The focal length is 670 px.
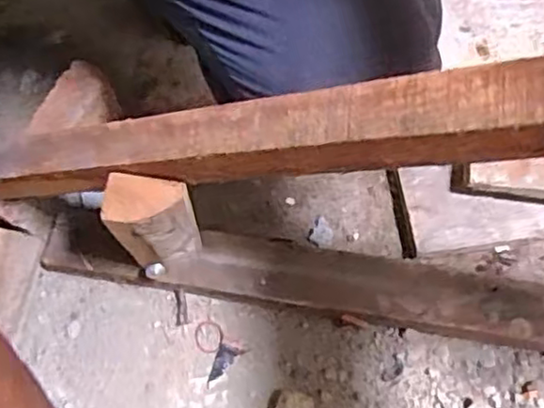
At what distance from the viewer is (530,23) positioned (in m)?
0.768

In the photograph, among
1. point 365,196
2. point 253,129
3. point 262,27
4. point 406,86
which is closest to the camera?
point 406,86

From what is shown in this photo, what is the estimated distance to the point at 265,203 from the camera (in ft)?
2.249

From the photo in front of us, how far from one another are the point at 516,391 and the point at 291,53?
407mm

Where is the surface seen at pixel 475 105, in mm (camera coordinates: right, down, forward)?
(93, -45, 307)

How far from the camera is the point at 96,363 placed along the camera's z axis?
63.6cm

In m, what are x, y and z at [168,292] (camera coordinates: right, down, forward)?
(-0.101, 0.087, 0.655)

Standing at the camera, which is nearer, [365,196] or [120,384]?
[120,384]

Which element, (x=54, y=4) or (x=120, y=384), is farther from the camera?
(x=54, y=4)

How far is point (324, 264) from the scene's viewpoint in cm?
62.1

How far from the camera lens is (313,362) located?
2.091 feet

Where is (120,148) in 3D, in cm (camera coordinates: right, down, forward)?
(-10.0, -3.7, 44.3)

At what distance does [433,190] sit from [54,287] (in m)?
0.389

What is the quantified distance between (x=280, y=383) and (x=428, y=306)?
0.513ft

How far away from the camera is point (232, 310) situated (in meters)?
0.651

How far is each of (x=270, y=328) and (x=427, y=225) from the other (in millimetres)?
186

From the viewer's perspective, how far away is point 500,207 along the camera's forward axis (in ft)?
2.189

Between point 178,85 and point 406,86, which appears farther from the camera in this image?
point 178,85

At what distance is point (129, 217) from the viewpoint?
44.5 cm

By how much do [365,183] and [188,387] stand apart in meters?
0.271

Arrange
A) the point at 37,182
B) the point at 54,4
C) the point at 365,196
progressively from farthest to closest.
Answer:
the point at 54,4 → the point at 365,196 → the point at 37,182

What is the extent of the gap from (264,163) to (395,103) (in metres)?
0.095

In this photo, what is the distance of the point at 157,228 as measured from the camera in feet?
1.536
